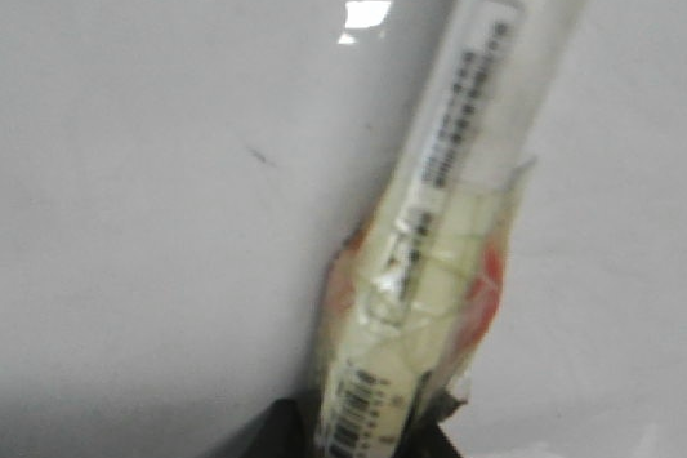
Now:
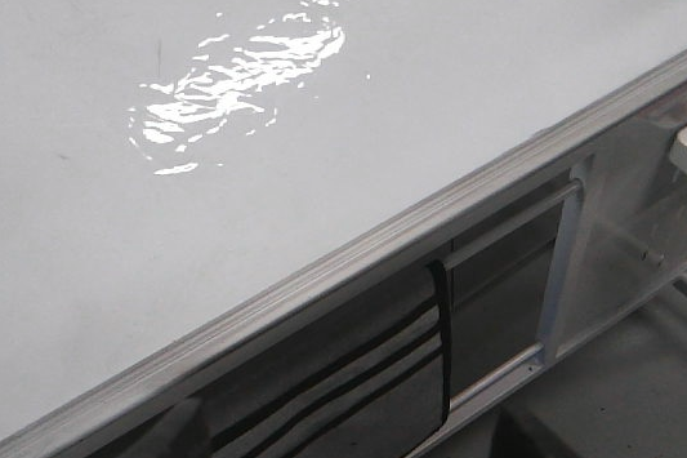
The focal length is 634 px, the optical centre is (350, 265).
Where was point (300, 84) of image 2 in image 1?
out of view
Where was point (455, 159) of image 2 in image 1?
out of view
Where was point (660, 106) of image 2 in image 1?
out of view
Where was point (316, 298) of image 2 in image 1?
out of view
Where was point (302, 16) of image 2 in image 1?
out of view
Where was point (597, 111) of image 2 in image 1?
out of view
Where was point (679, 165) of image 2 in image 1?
out of view
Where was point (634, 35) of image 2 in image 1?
out of view
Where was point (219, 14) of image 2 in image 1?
out of view
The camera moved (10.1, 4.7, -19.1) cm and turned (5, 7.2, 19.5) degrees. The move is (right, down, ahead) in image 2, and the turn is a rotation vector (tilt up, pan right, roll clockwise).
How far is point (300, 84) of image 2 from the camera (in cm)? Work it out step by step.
Same point in image 1: out of view, so can't triangulate
Estimated depth ≈ 32.3 cm
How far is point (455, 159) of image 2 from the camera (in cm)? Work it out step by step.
Same point in image 1: out of view, so can't triangulate
Estimated depth ≈ 36.3 cm
